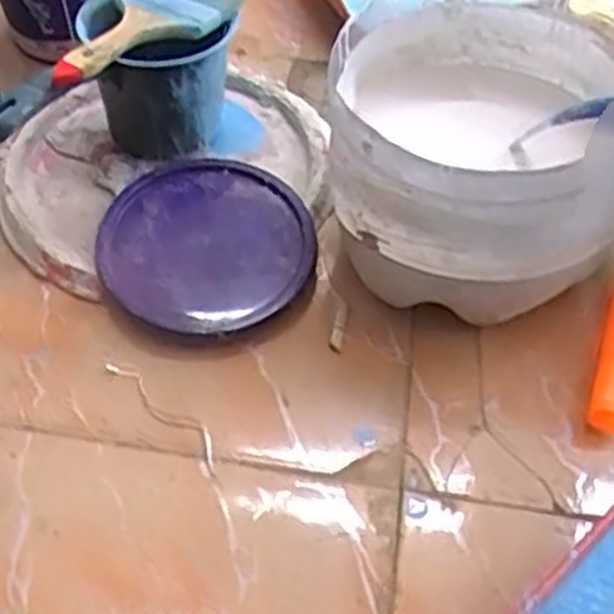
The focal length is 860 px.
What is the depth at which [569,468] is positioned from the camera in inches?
25.09

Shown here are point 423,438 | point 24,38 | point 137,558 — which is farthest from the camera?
point 24,38

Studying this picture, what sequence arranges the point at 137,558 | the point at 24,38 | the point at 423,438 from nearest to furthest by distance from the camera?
1. the point at 137,558
2. the point at 423,438
3. the point at 24,38

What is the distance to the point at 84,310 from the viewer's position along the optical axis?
72.1 cm

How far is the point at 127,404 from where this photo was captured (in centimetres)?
66.1

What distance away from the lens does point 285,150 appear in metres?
0.851

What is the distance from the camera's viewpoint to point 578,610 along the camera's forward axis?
1.811 ft

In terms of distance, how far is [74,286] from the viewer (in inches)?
28.64

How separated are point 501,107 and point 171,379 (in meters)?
0.354

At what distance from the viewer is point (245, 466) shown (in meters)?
0.632

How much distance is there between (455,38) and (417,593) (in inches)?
19.07

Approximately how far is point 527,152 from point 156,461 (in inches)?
14.98

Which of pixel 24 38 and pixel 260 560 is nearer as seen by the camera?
pixel 260 560

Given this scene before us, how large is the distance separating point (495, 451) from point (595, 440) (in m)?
0.074

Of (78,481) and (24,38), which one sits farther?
(24,38)

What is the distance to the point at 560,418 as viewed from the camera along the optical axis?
667mm

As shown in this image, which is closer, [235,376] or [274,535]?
[274,535]

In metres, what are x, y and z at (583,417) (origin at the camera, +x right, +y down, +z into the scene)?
(0.203, 0.081, 0.665)

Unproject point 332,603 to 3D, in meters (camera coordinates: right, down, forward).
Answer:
(0.016, 0.195, 0.580)

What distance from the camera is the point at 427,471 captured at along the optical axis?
636 millimetres

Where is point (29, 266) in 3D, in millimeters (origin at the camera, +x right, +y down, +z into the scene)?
(-246, -35, 743)

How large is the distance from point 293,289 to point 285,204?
0.093 metres

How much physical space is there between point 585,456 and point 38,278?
0.463m
